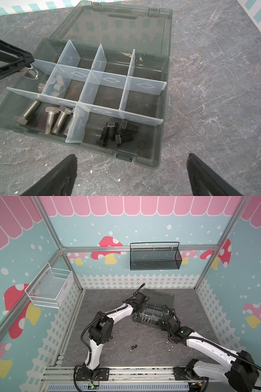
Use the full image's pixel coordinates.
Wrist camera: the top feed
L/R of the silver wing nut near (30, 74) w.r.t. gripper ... Left
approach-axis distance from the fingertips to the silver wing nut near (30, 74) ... 17.0cm
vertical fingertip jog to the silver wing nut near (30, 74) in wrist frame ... 2.0cm up
